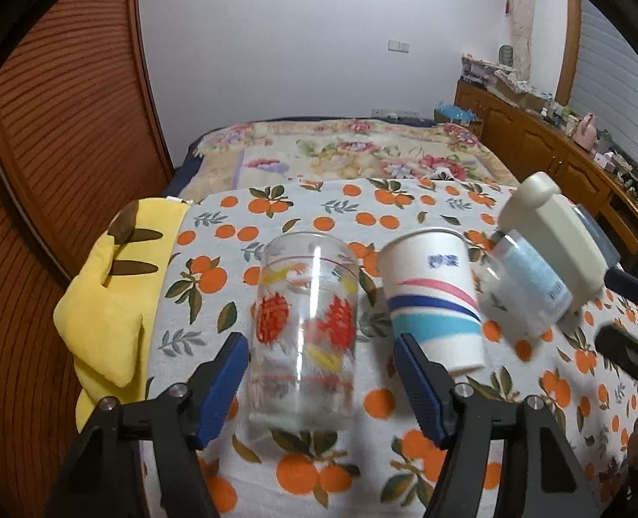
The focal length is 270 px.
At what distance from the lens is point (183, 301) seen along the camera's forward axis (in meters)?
0.190

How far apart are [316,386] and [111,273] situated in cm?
39.2

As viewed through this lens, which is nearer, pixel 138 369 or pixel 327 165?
pixel 138 369

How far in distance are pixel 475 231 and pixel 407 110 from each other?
83.02 inches

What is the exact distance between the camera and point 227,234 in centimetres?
24.1

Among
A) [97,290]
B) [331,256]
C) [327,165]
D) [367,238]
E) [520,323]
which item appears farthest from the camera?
[327,165]

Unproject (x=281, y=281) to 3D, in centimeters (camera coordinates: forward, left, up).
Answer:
(13.6, 1.9, -1.2)

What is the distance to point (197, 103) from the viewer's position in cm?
156.2

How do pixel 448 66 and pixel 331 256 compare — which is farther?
pixel 448 66

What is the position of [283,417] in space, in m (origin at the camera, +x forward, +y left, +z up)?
(0.105, 0.017, -0.073)

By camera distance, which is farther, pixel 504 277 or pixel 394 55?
pixel 394 55

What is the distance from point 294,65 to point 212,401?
79.76 inches

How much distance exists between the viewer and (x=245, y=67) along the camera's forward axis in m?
1.444

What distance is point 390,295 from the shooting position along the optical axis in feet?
0.519

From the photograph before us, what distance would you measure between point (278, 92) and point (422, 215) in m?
1.862

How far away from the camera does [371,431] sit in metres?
0.132

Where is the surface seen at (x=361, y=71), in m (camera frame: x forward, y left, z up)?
(1.597, -0.313, 1.415)

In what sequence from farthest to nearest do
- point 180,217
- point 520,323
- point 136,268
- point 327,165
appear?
1. point 327,165
2. point 180,217
3. point 136,268
4. point 520,323

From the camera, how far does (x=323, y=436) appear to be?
13.1 cm

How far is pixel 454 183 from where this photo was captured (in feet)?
1.054

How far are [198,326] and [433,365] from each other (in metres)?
0.161

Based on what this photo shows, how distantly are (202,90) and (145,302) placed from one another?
1.851 meters

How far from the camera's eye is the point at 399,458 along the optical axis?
0.119 metres
